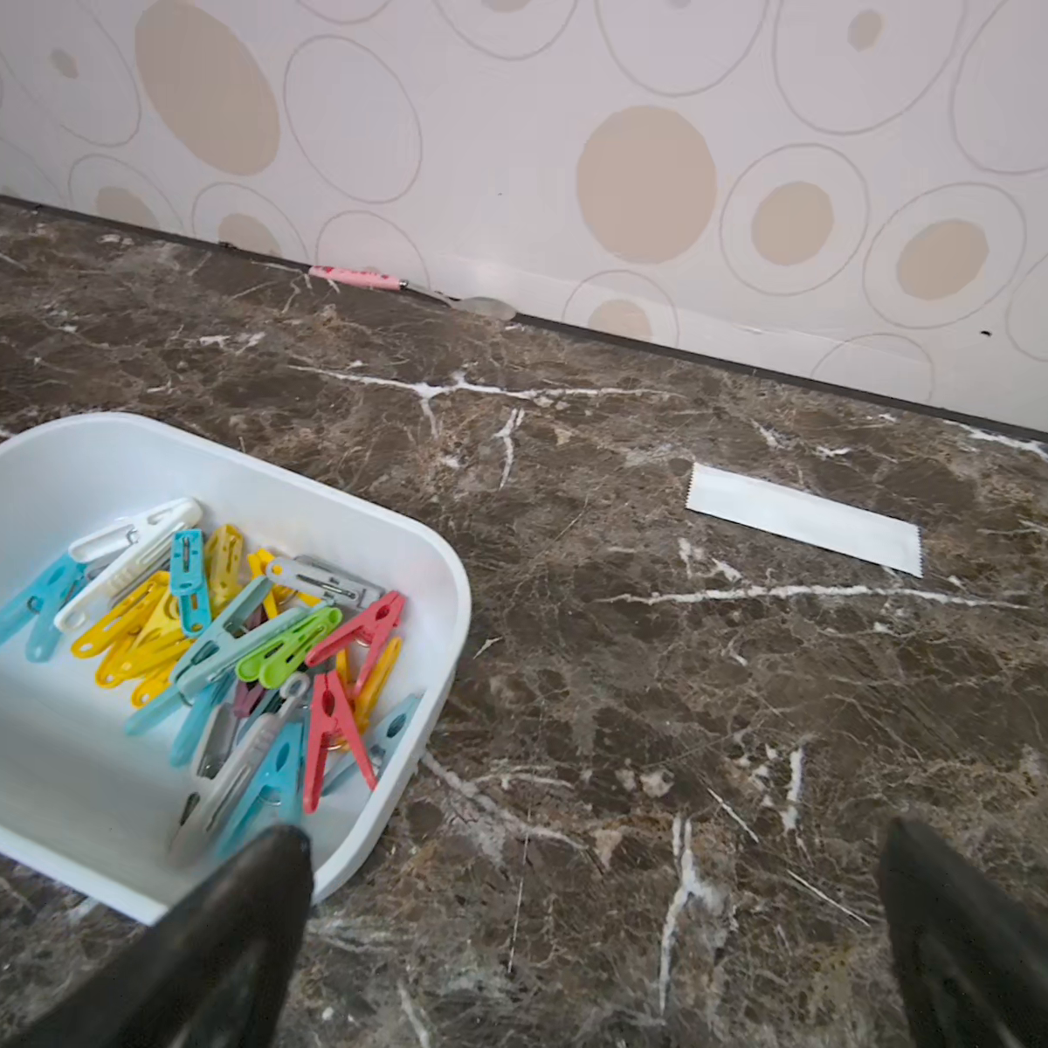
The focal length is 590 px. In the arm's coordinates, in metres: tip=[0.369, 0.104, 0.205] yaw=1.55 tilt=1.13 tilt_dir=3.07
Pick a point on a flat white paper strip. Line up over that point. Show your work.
Flat white paper strip: pixel (803, 518)
Where the gripper would land: (543, 951)
Offset right in the image: about 0.162 m
Offset up in the image: about 0.227 m
Image right, in the arm's axes = (cos(yaw), sin(yaw)) = (cos(1.55), sin(1.55)) = (0.021, 1.000)
Image up, in the arm's axes = (-sin(yaw), cos(yaw)) = (-1.000, 0.021)
Move = offset right * image right + offset up * image up = 0.162 * (0.021, 1.000) + 0.227 * (-1.000, 0.021) = (-0.224, 0.167) m
New position = tip + move = (0.369, 0.104) + (-0.224, 0.167) = (0.145, 0.271) m
Length of the move = sqrt((-0.224)^2 + 0.167^2) = 0.279 m
Lined up already (within 0.02 m)? 0.279 >= 0.02, so no
